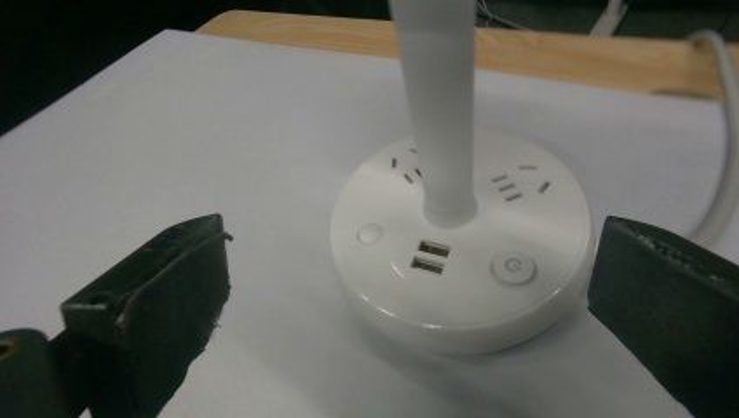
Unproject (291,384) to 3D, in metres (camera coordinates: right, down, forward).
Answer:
(-0.034, 0.078, 0.168)

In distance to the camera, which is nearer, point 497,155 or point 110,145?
point 497,155

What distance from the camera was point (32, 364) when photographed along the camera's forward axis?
5.0 cm

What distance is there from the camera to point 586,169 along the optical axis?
0.681 feet

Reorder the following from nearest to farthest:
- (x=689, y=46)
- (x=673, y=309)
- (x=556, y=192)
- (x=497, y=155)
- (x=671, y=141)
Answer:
1. (x=673, y=309)
2. (x=556, y=192)
3. (x=497, y=155)
4. (x=671, y=141)
5. (x=689, y=46)

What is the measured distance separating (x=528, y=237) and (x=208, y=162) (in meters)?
0.23

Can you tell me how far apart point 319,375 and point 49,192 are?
0.28m

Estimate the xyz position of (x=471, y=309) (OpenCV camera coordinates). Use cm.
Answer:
(3.9, 3.7, 14.1)

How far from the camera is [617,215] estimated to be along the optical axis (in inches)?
7.34

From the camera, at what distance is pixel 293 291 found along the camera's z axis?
0.649ft

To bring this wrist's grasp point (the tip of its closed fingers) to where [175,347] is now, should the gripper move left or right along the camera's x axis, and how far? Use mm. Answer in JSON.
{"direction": "left", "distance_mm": 44}

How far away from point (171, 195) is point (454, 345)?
221mm

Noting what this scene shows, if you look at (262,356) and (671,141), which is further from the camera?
(671,141)

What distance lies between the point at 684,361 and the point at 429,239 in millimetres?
102

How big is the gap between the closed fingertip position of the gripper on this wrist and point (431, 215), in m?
0.06

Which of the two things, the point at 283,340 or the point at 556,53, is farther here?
the point at 556,53

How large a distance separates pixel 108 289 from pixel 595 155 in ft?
0.76

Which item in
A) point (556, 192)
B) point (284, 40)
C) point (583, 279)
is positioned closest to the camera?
point (583, 279)

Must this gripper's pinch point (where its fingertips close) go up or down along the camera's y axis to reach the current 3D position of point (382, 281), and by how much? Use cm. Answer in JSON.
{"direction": "down", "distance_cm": 2.1}

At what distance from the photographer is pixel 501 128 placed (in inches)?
9.50

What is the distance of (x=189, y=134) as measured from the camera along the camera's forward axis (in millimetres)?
313

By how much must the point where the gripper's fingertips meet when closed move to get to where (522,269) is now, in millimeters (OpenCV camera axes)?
(50, 14, 33)

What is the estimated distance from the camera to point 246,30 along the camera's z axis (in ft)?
1.56

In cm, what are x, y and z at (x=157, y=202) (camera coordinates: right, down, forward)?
(-14.9, -0.5, 26.6)

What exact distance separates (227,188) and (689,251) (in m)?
0.25

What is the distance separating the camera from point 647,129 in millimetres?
215

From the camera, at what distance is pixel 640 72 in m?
0.28
